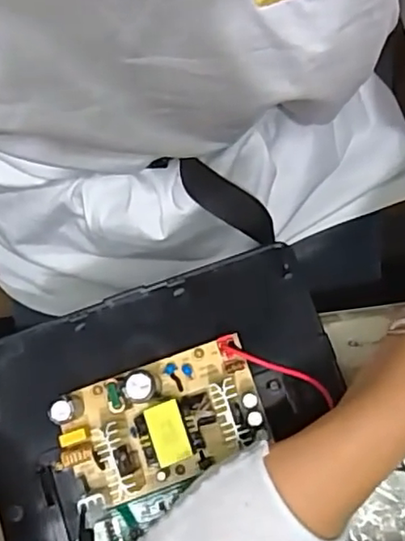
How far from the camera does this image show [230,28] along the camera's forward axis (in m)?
0.268

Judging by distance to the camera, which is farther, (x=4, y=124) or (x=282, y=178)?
(x=282, y=178)

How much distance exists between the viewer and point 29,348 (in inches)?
13.66

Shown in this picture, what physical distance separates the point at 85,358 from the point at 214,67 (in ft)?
0.546

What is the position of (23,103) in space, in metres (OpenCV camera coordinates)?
(-0.086, -0.081, 0.304)

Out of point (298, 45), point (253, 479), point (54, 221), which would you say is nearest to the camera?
point (253, 479)

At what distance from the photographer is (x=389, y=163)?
514 millimetres

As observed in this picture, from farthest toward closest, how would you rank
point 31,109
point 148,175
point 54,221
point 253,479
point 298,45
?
1. point 54,221
2. point 148,175
3. point 31,109
4. point 298,45
5. point 253,479

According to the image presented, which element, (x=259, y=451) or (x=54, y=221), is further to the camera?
(x=54, y=221)

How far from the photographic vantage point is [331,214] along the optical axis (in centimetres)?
52.0

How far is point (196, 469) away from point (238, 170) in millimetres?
212

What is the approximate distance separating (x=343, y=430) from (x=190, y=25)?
183 mm

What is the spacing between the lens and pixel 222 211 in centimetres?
42.2

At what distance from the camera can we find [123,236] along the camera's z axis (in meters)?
0.446

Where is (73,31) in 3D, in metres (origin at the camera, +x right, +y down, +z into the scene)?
(-0.056, -0.104, 0.270)

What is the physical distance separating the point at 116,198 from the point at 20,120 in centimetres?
13.3

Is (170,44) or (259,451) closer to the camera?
(259,451)

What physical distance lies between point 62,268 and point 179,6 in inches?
12.05

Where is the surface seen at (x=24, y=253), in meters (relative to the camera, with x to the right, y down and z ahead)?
(-0.143, -0.014, 0.513)

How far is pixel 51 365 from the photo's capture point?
1.129 ft

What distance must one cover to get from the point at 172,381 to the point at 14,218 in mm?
232

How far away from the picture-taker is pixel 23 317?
0.584 meters

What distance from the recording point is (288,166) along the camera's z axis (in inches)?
18.17
